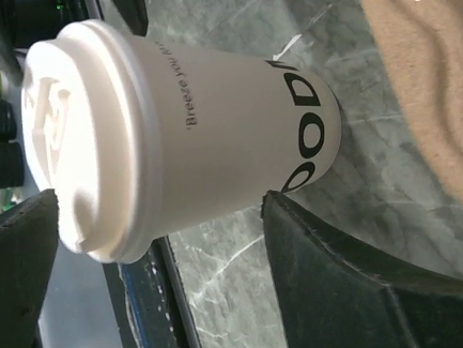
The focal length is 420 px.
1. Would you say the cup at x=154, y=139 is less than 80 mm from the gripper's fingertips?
yes
